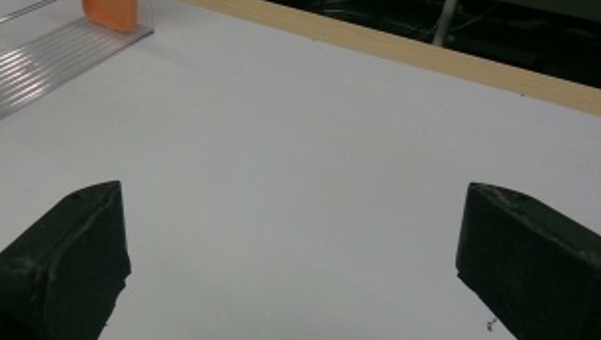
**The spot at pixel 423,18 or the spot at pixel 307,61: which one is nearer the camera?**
the spot at pixel 307,61

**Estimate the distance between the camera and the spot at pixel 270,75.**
39.4 cm

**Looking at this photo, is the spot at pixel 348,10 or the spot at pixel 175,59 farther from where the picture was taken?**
the spot at pixel 348,10

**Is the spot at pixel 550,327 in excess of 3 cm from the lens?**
yes

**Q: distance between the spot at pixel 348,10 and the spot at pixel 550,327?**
197.4 cm

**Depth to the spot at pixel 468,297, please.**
24.3 cm

